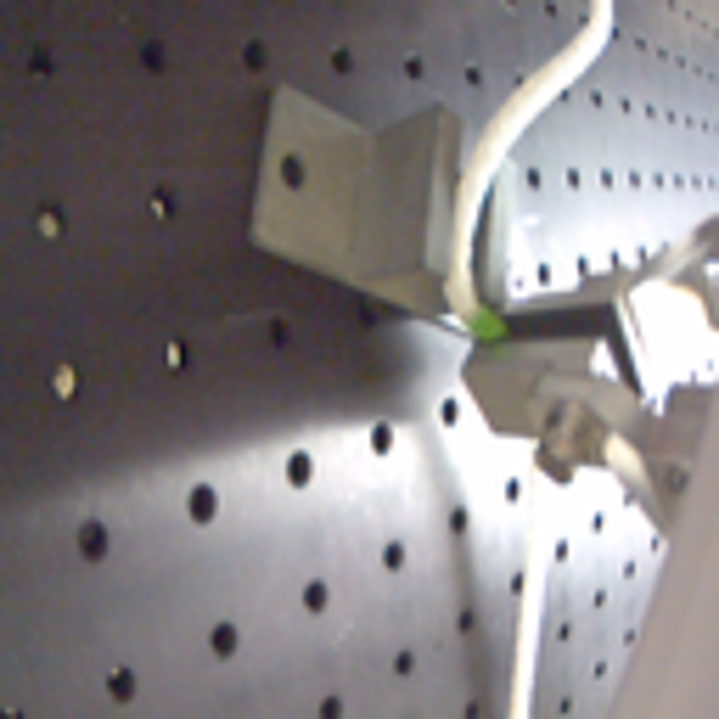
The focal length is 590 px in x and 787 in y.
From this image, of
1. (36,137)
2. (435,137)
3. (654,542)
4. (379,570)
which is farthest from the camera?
(654,542)

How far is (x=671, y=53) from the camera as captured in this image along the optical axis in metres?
0.260

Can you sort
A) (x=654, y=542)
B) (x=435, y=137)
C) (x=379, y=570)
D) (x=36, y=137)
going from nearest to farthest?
(x=36, y=137)
(x=435, y=137)
(x=379, y=570)
(x=654, y=542)

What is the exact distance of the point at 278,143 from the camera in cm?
12.9

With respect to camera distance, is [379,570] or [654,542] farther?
[654,542]

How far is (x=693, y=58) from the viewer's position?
0.278 metres

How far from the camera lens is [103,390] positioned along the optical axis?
11.0cm

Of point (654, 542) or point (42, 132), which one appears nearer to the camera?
point (42, 132)

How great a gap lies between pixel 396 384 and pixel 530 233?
2.65 inches

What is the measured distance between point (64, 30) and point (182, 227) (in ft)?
0.134

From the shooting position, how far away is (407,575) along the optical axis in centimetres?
15.6

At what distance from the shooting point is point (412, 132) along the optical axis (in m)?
0.130

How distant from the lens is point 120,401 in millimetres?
112

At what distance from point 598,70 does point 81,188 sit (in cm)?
19.6

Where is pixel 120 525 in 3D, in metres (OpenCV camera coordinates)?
(-0.050, 0.025, 0.112)

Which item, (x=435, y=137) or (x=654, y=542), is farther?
(x=654, y=542)

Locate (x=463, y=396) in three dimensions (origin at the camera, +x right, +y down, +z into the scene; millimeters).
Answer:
(28, 7, 168)

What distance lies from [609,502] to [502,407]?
0.114 meters

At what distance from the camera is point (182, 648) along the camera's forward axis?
11.9 centimetres

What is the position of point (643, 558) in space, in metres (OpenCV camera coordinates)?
(0.123, 0.065, 0.237)

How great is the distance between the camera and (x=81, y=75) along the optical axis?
0.106m

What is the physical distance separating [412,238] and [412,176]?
0.037 feet

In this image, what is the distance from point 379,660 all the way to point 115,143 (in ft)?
0.380
